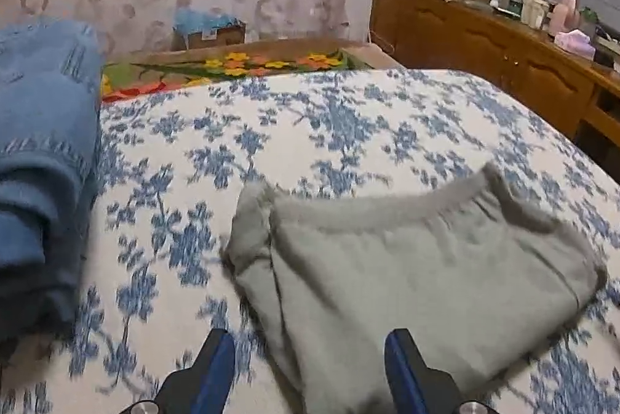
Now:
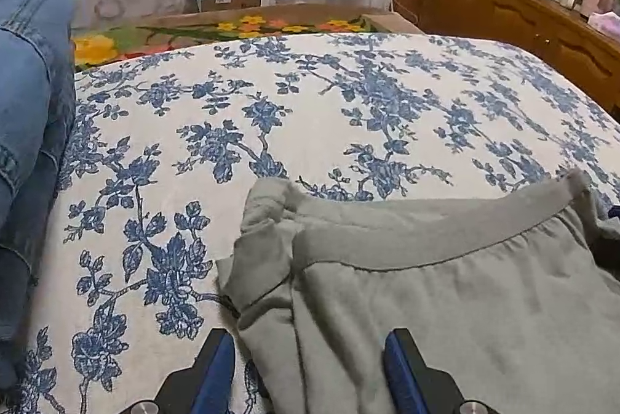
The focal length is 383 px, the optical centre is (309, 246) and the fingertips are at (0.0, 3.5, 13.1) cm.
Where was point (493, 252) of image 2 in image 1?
[415, 225]
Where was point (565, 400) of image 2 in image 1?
[480, 329]
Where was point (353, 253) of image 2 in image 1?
[311, 219]
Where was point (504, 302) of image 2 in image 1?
[425, 259]
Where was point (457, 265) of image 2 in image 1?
[386, 233]
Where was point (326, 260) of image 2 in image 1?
[292, 222]
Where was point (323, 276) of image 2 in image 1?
[290, 233]
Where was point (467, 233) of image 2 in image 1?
[396, 210]
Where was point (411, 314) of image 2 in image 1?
[354, 261]
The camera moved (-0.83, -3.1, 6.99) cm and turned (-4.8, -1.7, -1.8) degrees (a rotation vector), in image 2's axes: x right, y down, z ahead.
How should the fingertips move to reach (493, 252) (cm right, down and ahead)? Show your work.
In image 1: (415, 225)
Lens distortion: too large to triangulate
Depth: about 15.4 cm
Right of the camera: about 8.1 cm
Down from the camera: about 0.3 cm
From the fingertips = (right, down, depth) - fingertips = (8.1, 0.3, 15.4) - (0.0, 3.5, 13.1) = (8.1, -3.2, 2.3) cm
Between the fingers? no
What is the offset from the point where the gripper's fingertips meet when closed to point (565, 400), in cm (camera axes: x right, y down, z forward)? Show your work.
In image 1: (480, 329)
Lens distortion: too large to triangulate
Depth: about 11.3 cm
Right of the camera: about 9.8 cm
Down from the camera: about 5.9 cm
From the fingertips = (right, down, depth) - fingertips = (9.8, 5.9, 11.3) - (0.0, 3.5, 13.1) = (9.8, 2.4, -1.8) cm
Between the fingers? no
